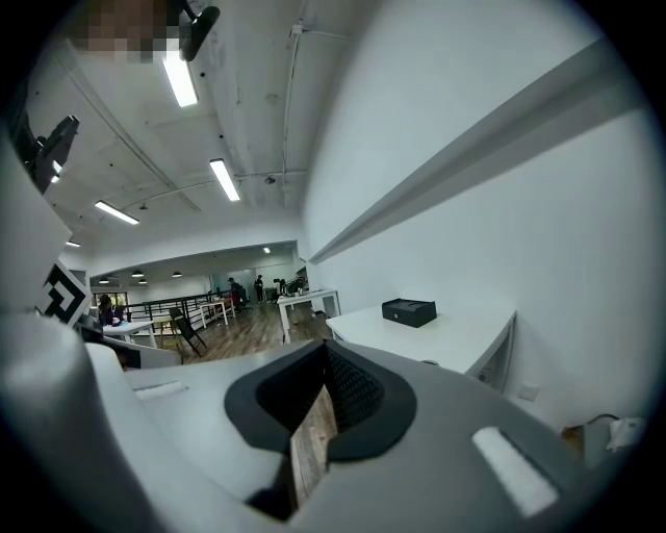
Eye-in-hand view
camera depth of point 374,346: 56 cm.
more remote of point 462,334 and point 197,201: Point 197,201.
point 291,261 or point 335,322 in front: Point 335,322.
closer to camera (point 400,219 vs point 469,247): Point 469,247.
